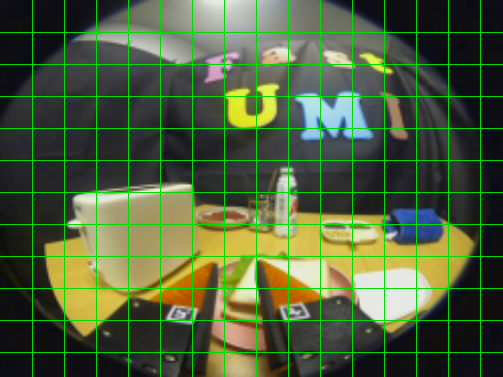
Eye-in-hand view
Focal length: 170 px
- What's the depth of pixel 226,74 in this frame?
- 907 mm
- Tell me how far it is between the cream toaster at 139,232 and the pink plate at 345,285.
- 307 mm
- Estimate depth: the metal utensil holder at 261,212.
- 510 mm
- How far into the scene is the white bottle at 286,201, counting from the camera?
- 439 mm
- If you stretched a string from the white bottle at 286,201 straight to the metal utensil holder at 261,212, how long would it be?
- 103 mm
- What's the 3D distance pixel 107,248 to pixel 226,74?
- 1243 mm
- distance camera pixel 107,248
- 150 mm
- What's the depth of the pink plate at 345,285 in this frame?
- 178 mm
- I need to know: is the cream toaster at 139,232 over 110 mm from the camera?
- Yes
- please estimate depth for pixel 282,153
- 823 mm
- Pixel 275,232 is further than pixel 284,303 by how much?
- 389 mm
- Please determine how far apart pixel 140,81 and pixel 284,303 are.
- 1396 mm
